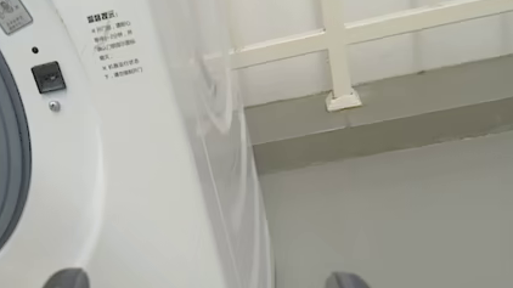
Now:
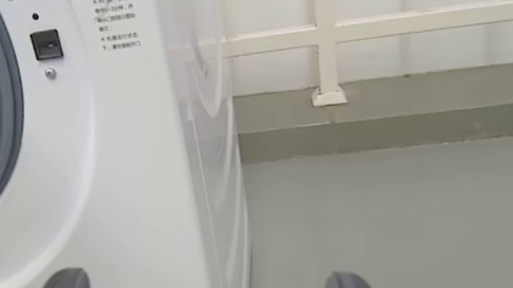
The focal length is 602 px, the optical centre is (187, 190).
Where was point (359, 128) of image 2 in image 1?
[376, 129]
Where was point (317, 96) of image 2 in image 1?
[331, 101]
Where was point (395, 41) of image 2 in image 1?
[408, 39]
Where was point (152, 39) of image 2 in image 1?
[154, 63]
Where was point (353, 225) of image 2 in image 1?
[378, 230]
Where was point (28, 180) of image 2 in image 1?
[40, 214]
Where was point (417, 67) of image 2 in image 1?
[432, 63]
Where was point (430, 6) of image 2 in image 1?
[441, 1]
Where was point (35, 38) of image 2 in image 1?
[36, 71]
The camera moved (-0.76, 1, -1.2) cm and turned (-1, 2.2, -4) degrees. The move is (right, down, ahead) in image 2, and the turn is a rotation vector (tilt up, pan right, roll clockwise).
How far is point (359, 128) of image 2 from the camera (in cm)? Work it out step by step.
Same point in image 1: (376, 129)
Lens distortion: small
Corrected for the turn = (376, 129) rotated by (1, -2.2, 4) degrees = (355, 132)
Shift in x = 355 - 359 = -4 px, too small to triangulate
Depth by eye ≈ 124.1 cm
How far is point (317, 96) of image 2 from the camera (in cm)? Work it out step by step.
Same point in image 1: (331, 101)
Lens distortion: small
Corrected for the turn = (331, 101) rotated by (1, -2.2, 4) degrees = (313, 100)
Shift in x = 313 - 317 = -4 px, too small to triangulate
Depth by eye ≈ 129.0 cm
